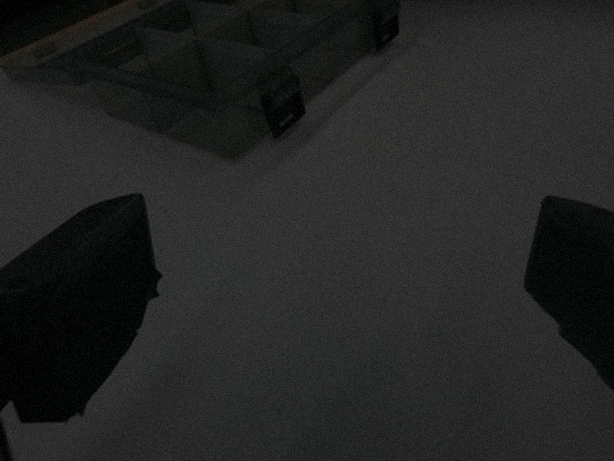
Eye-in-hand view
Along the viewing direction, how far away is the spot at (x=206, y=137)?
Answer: 22.9 centimeters
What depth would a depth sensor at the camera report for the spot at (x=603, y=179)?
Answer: 18.2 centimeters
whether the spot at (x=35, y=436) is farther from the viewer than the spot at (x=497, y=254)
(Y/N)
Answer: N
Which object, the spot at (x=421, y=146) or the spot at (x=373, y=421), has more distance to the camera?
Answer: the spot at (x=421, y=146)
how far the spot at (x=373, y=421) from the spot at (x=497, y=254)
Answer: 8.2 centimeters
